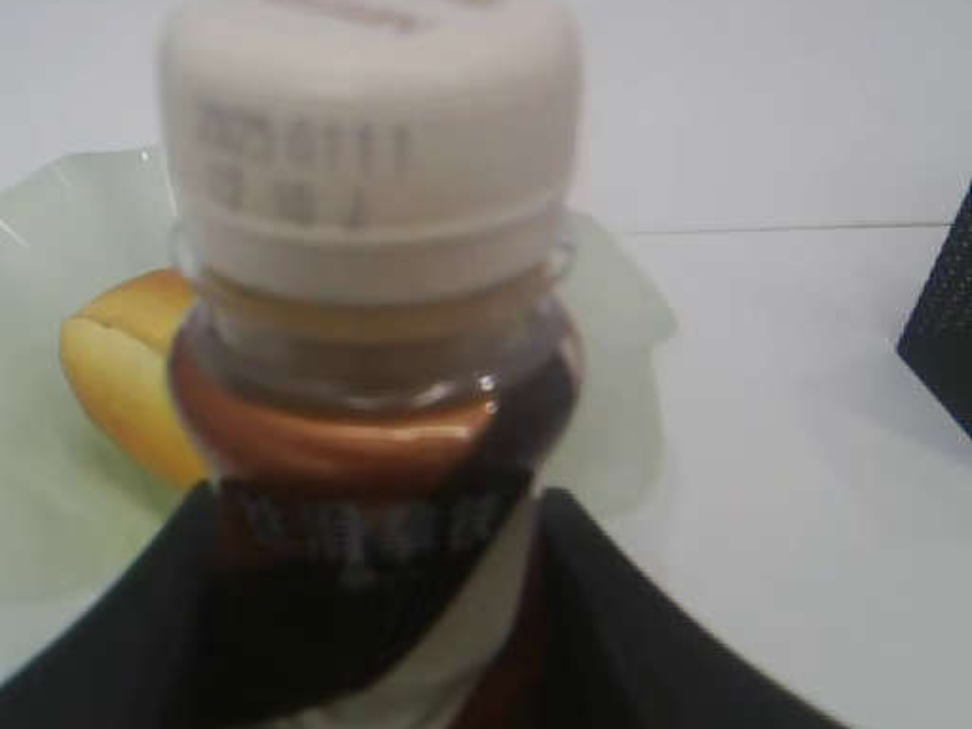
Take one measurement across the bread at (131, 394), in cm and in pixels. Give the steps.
Real size ≈ 4.9 cm
Edges: (123, 284), (137, 460)
Size in pixels = √((137 − 123)² + (460 − 284)²) = 177 px
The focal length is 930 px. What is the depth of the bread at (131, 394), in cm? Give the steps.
Distance = focal length × real size / size in pixels = 930 × 4.9 / 177 = 25.7 cm
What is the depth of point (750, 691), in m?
0.075
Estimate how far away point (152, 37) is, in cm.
58.4
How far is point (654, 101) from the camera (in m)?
0.532
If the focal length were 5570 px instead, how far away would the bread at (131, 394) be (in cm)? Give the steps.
Distance = focal length × real size / size in pixels = 5570 × 4.9 / 177 = 154.2 cm
